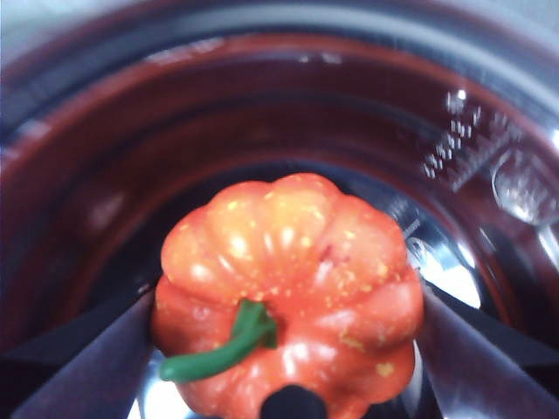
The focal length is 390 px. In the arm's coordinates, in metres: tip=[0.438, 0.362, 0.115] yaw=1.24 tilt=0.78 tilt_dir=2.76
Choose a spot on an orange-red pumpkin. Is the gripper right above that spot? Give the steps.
Orange-red pumpkin: at (288, 289)
Going straight down, the gripper lands at: (286, 284)
Gap right in the picture ≈ -0.002 m
Gap up in the picture ≈ -0.008 m
Picture right, in the arm's axes = (cos(yaw), sin(yaw)) = (cos(1.24), sin(1.24)) = (0.325, 0.946)
Picture up, in the arm's axes = (-sin(yaw), cos(yaw)) = (-0.946, 0.325)
Move = gap right × picture right + gap up × picture up = -0.002 × (0.325, 0.946) + (-0.008) × (-0.946, 0.325) = (0.007, -0.004) m
Goal = tip + move = (0.438, 0.362) + (0.007, -0.004) = (0.445, 0.358) m
Length of the move = √(0.007² + (-0.004)²) = 0.008 m
Lined up (within 0.02 m)? 0.008 < 0.02, so yes
